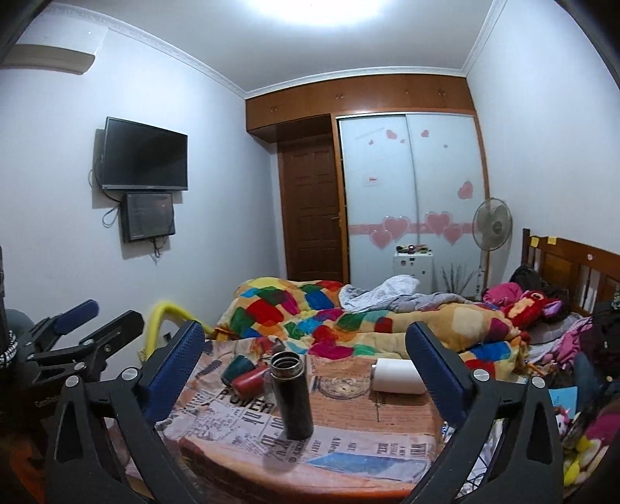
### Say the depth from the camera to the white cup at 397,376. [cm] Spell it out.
Forty-seven centimetres

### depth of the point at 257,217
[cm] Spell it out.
Two hundred eighty-one centimetres

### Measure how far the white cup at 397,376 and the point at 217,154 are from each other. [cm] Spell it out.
Two hundred twenty-six centimetres

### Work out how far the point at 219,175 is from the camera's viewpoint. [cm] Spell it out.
Two hundred nine centimetres

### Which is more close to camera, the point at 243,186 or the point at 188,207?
The point at 188,207

